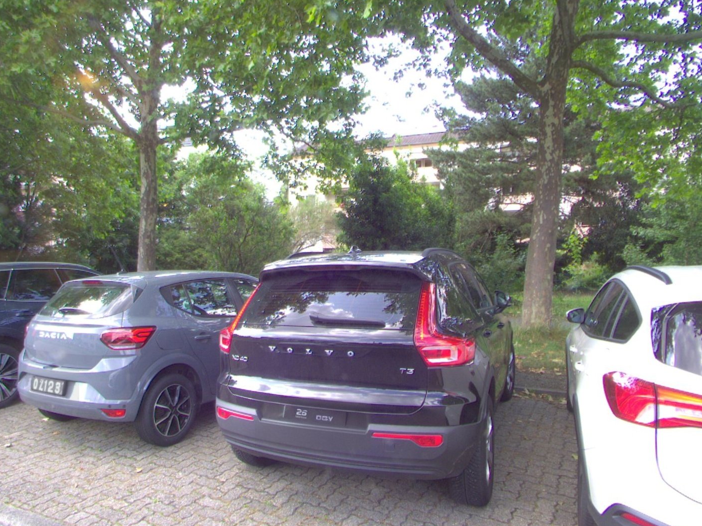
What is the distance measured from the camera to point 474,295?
3945 mm

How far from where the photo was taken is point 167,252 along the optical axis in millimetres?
33239

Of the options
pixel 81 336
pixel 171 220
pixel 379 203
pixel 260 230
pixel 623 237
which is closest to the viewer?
pixel 81 336

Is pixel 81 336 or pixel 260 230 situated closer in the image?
pixel 81 336

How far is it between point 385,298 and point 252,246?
18.9 m

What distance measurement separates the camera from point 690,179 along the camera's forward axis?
12.9 m

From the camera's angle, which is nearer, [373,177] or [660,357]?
[660,357]

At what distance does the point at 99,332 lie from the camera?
3835 mm

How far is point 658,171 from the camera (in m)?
13.8

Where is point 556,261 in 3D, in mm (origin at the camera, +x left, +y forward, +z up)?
(-3539, 8923, 6)

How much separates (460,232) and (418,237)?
4.55 feet

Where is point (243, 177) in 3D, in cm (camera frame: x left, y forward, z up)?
(366, 1656, 279)

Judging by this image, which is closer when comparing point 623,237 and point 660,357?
point 660,357

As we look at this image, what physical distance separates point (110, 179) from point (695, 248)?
22504 millimetres

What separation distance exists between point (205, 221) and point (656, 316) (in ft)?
64.2

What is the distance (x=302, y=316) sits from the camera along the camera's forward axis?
2.88 m

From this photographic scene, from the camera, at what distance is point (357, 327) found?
2815 mm

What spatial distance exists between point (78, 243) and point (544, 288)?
3081 centimetres

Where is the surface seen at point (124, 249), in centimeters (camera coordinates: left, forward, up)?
(1531, 3205, 86)

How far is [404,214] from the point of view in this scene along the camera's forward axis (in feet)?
49.3

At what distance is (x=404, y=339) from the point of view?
262 centimetres

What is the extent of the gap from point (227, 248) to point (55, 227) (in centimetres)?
1299

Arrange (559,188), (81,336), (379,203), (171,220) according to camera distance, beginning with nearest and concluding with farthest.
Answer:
(81,336) < (559,188) < (379,203) < (171,220)
